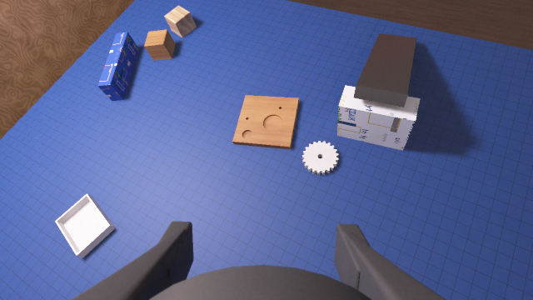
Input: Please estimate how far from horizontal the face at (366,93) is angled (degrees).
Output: 65°
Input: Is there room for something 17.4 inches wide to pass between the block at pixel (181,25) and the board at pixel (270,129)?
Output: no
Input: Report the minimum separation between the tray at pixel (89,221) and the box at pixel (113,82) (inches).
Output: 6.9 inches
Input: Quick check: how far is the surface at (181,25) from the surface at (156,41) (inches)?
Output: 2.4 inches
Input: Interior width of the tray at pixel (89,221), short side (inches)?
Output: 1.9 inches
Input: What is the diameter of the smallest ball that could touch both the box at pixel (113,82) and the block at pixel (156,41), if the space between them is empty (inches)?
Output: 1.5 inches
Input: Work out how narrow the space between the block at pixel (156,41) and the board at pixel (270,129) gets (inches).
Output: 7.0 inches
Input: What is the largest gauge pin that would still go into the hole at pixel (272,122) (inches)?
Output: 1.1 inches
